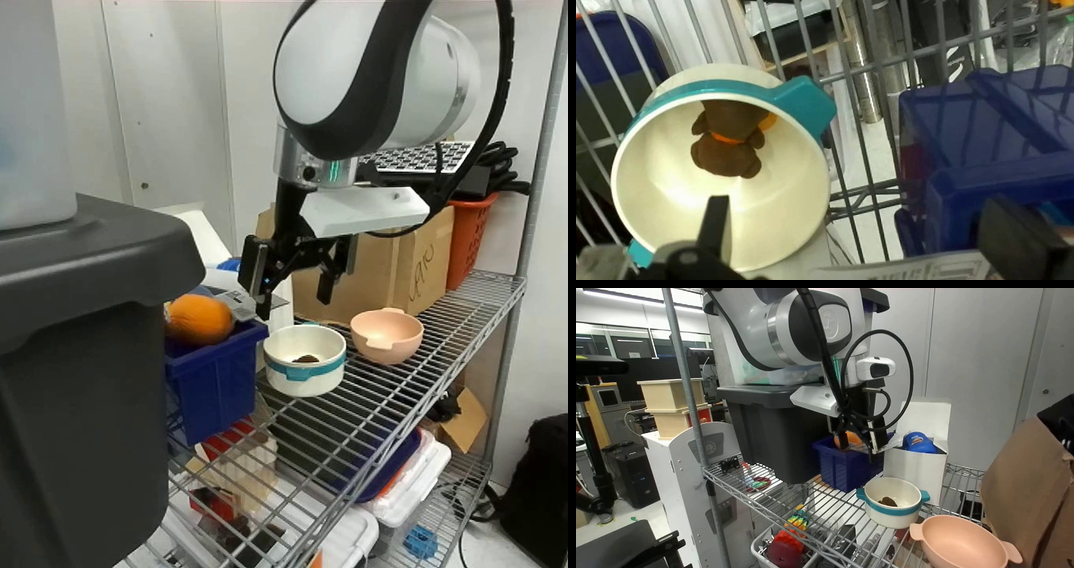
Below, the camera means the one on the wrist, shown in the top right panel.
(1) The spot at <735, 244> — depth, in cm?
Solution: ~29.0 cm
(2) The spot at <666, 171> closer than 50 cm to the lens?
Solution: yep
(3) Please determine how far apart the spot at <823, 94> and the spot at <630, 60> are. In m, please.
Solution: ~0.480 m
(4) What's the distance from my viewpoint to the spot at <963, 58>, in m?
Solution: ~0.782 m
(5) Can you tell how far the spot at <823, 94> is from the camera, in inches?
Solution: ~9.6 in
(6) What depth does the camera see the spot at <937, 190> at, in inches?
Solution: ~7.2 in
